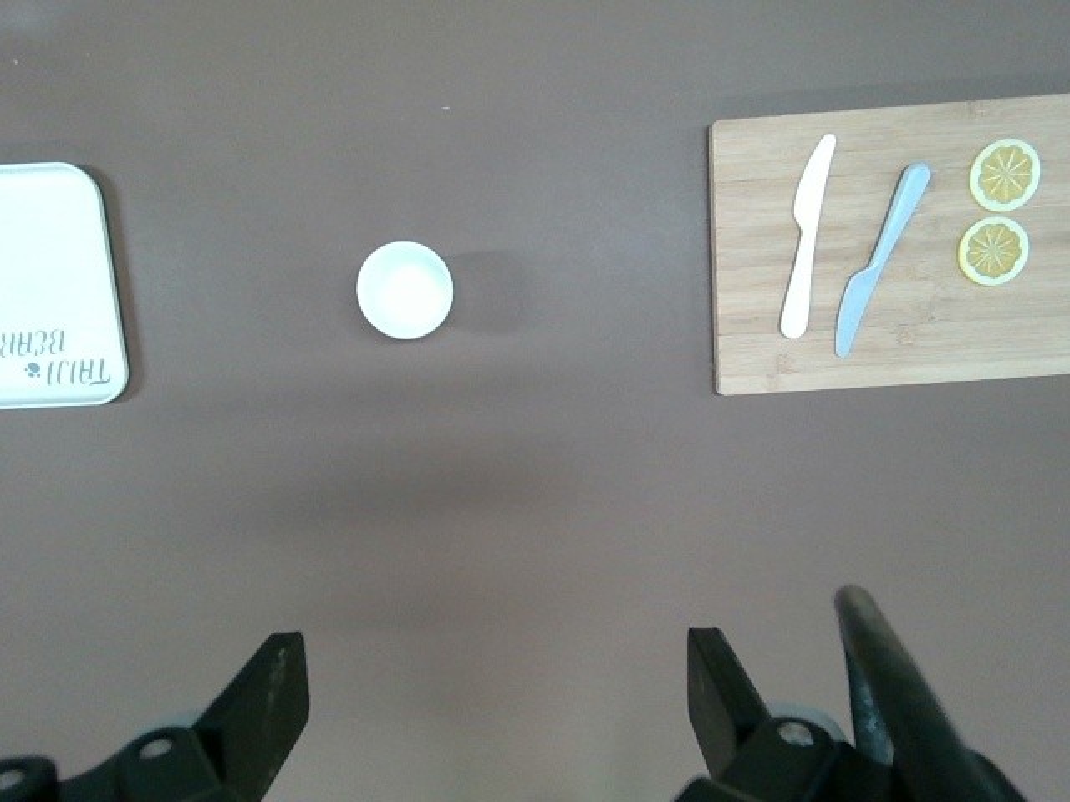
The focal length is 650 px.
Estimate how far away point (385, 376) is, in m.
0.61
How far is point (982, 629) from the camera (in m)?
0.63
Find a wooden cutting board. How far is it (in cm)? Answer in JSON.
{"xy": [933, 326], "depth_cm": 58.2}
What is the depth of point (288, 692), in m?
0.14
